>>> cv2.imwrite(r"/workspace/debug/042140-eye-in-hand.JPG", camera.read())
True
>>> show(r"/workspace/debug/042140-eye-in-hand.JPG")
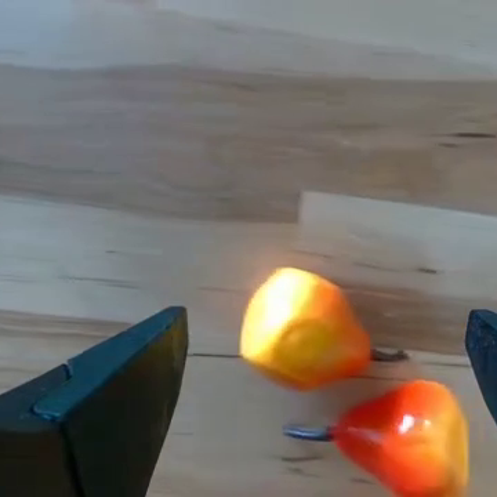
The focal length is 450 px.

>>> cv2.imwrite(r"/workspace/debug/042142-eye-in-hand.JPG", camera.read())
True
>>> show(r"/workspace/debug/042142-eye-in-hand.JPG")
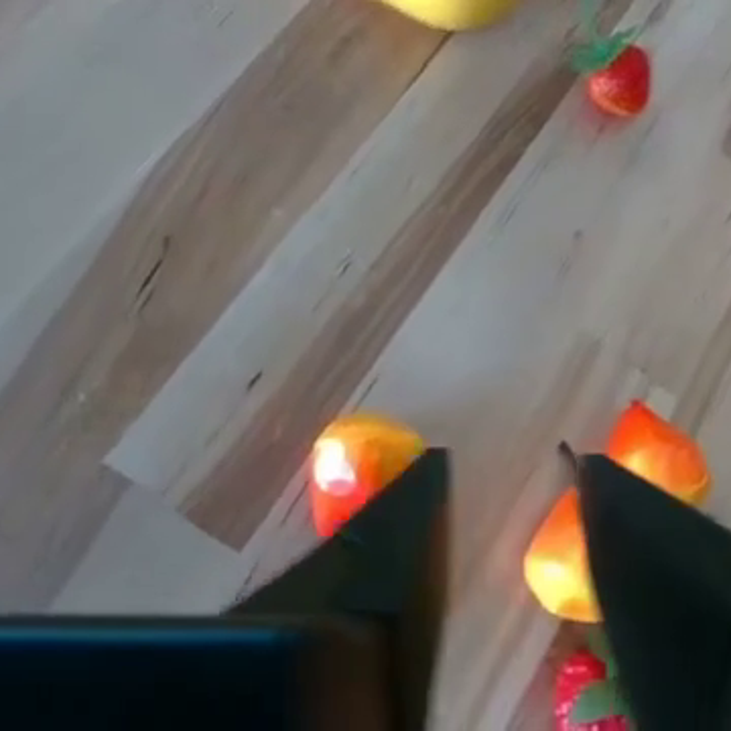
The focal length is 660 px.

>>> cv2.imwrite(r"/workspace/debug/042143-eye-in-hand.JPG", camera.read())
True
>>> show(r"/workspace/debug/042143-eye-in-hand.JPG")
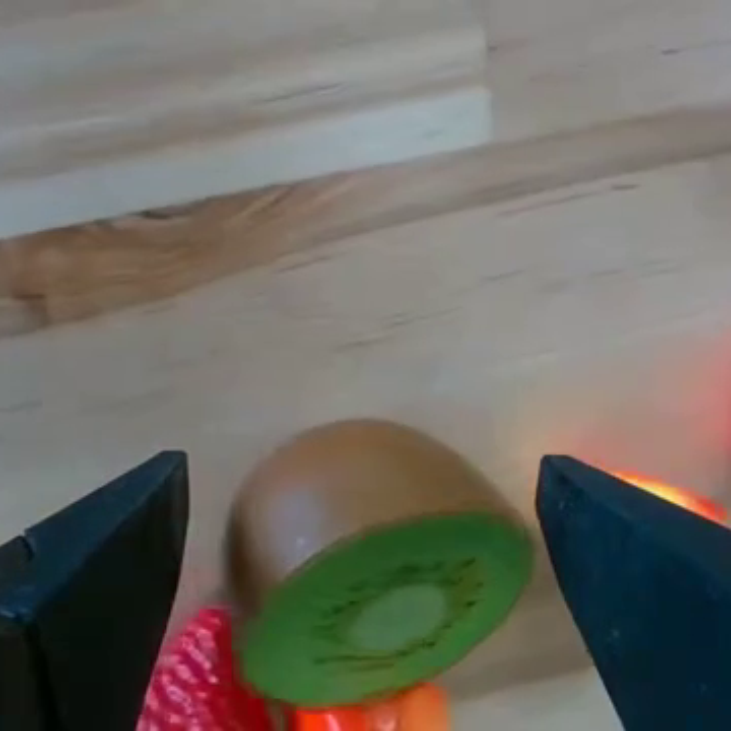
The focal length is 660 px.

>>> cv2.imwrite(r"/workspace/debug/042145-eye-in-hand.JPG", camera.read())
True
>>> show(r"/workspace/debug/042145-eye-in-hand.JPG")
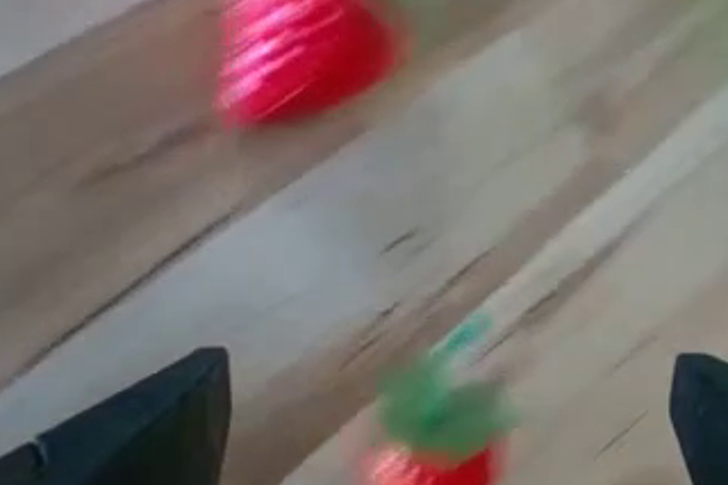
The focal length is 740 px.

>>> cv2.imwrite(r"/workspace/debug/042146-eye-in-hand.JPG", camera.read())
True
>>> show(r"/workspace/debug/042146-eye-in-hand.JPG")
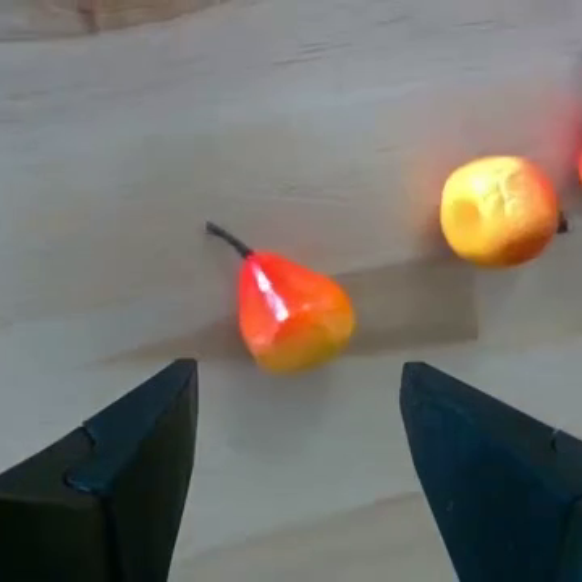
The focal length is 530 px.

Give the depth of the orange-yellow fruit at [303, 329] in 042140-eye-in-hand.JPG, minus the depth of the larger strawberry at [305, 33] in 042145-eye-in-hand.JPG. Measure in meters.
-0.022
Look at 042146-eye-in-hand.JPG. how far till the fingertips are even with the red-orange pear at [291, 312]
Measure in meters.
0.029
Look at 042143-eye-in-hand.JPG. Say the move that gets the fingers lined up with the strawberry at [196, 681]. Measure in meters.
left 0.029; down 0.036
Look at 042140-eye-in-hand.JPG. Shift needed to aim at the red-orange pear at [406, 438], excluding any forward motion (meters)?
right 0.021; down 0.026
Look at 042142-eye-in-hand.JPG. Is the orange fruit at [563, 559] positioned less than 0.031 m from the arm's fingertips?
No.
